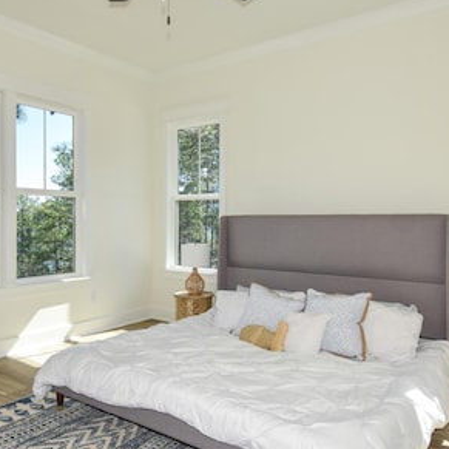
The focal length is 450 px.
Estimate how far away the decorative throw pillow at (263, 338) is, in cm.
310.0
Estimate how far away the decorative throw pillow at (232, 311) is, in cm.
363.9
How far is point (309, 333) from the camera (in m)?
3.000
